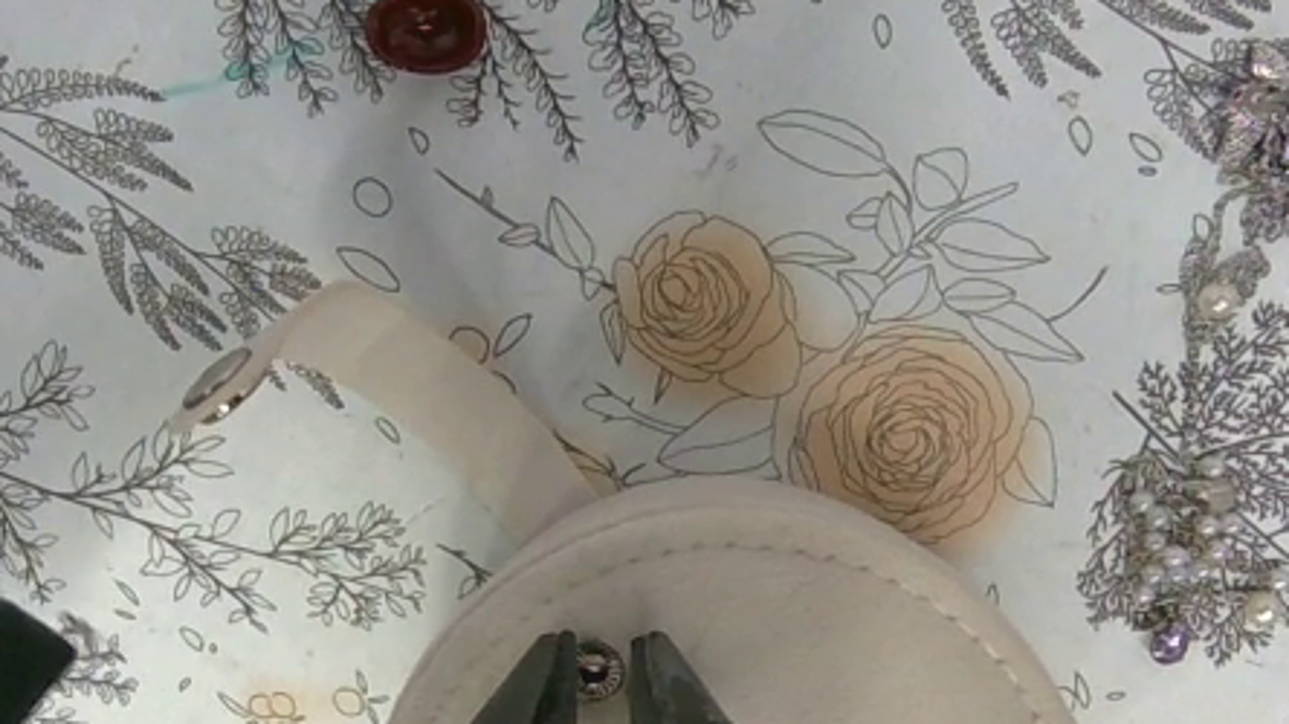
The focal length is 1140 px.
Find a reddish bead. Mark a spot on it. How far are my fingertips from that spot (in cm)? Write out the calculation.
Where the fingertips would meet: at (604, 656), depth ≈ 14.9 cm
Reddish bead: at (421, 30), depth ≈ 16.7 cm
Ahead = object depth - fingertip depth = 16.7 - 14.9 = 1.8 cm
Right of the fingertips ≈ -2.7 cm
Down from the fingertips ≈ -9.0 cm
Total distance = √(ahead² + right² + down²) = √(1.8² + (-2.7)² + (-9.0)²) = 9.6 cm
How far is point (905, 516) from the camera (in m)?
0.193
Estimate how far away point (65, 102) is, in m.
0.179
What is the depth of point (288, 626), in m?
0.205
